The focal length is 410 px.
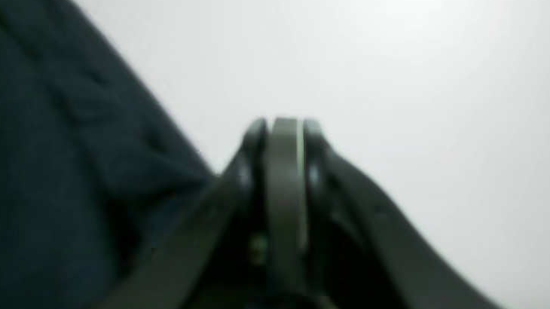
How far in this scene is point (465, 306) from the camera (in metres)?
0.058

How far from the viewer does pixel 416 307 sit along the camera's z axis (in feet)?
0.188

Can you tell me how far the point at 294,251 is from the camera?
9.5 cm

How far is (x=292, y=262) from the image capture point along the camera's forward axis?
0.315ft

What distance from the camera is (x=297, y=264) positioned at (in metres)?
0.096

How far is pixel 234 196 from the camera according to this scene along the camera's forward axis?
0.296 feet

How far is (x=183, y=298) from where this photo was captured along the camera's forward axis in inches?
2.45

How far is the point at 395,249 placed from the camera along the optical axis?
71 millimetres

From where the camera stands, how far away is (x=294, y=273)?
0.097 metres
